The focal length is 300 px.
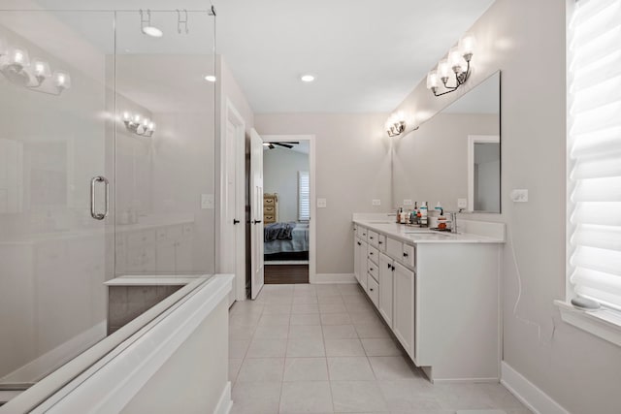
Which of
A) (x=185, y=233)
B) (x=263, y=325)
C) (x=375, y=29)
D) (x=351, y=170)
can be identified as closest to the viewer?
(x=185, y=233)

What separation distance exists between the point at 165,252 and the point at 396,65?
8.68 feet

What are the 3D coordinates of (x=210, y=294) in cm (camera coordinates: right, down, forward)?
(-45, 39, 135)

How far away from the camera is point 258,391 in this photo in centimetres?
181

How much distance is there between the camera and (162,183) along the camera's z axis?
169 centimetres

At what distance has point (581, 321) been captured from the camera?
4.40 ft

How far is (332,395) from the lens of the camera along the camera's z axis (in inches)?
69.5

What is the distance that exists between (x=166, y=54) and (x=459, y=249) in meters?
2.18

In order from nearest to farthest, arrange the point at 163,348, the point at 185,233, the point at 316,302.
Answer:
the point at 163,348
the point at 185,233
the point at 316,302

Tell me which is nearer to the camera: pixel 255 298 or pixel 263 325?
pixel 263 325

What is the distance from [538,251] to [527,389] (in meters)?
0.77

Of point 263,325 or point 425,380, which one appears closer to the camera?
point 425,380

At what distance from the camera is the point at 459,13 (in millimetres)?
2131

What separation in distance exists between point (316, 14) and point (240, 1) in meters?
0.53

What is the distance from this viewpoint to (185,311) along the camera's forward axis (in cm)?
111

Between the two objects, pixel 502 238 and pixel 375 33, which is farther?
pixel 375 33

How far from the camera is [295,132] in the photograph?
14.3 feet

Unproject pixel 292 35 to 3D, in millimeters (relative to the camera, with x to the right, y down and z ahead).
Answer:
(-144, -1377, 2430)

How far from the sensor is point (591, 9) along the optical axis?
138 cm

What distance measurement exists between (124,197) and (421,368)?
215 centimetres

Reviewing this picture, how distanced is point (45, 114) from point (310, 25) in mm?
1785

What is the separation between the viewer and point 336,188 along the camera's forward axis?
4359 millimetres

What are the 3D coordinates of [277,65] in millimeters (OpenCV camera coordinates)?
(-326, -1381, 2953)
